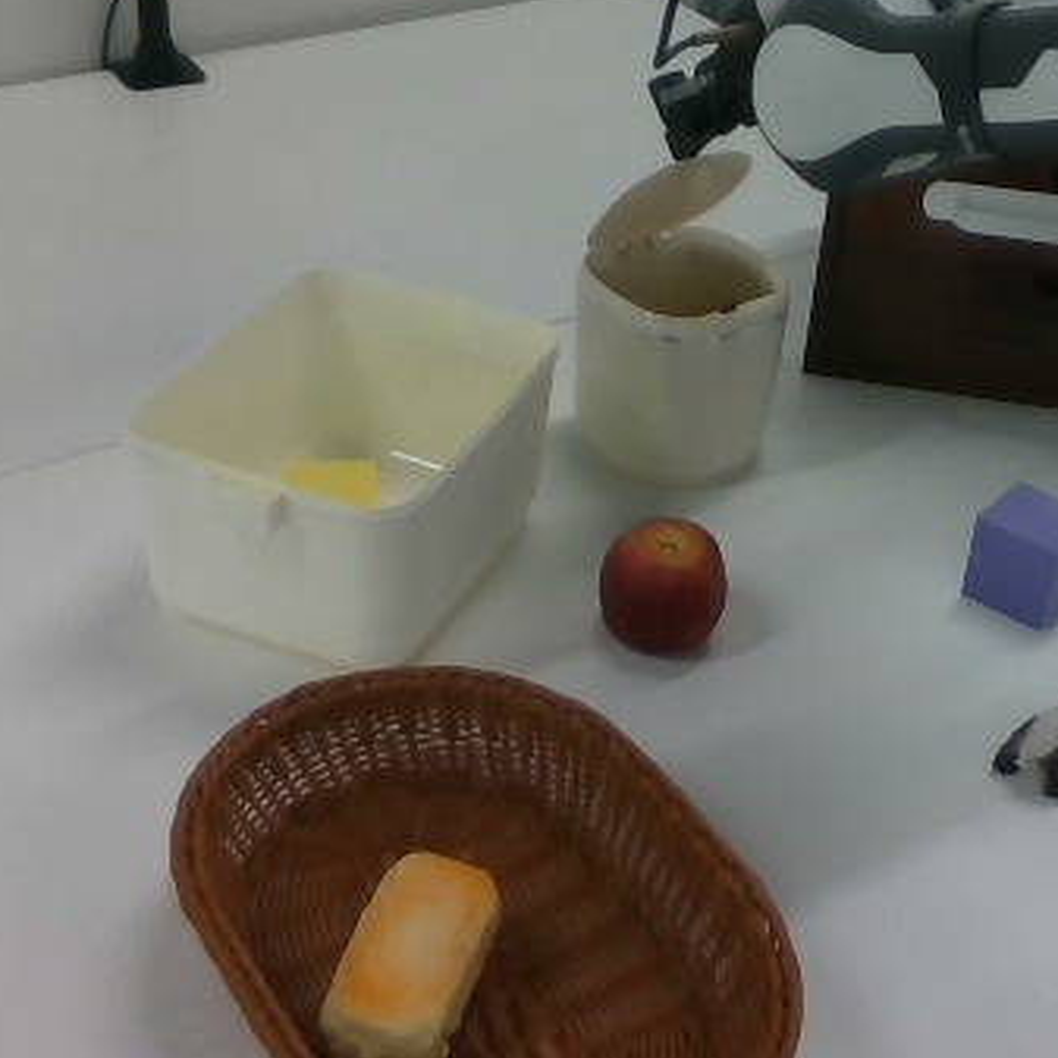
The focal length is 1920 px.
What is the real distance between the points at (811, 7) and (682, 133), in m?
0.27
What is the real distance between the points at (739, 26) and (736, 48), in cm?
1.3
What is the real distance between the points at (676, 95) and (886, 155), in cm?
26.4
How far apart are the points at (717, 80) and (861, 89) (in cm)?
24.7
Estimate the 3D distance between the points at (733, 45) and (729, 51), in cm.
0.5
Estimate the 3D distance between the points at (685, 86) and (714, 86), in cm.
1.8
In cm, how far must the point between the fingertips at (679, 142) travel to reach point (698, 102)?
4.9
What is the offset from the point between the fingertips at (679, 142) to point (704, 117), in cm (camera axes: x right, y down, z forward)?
1.6, -0.8, -4.8
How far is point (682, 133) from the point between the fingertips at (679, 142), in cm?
6.3
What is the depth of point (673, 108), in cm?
113.2
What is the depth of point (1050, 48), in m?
0.81
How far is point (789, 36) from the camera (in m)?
0.91
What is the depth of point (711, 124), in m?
1.18
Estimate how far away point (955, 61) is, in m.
0.85
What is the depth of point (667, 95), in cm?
113.4
